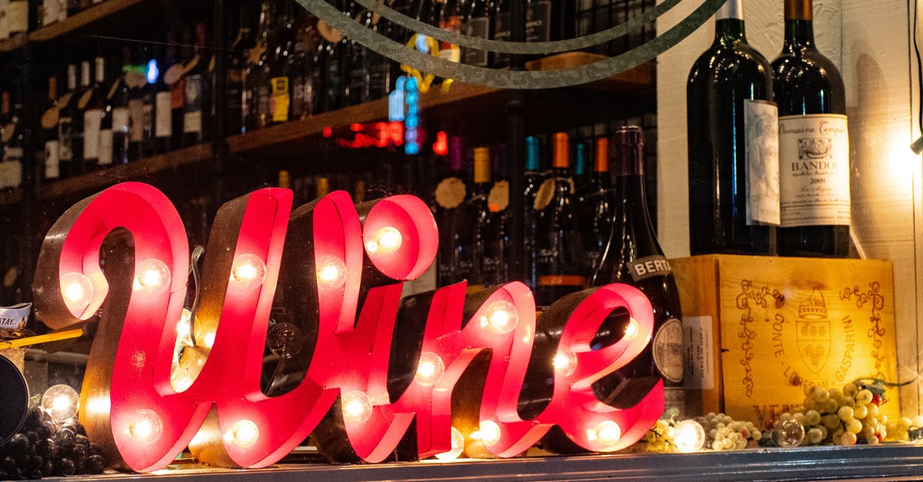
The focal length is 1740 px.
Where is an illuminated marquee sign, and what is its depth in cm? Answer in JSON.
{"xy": [338, 335], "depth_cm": 138.6}
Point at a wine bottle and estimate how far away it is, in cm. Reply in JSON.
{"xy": [642, 274], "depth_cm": 171.0}
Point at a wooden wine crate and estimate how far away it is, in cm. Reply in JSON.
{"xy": [781, 330], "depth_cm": 168.9}
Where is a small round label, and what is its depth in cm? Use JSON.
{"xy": [669, 350], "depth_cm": 166.0}
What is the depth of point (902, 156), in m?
1.796
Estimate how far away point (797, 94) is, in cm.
175.6
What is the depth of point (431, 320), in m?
1.426
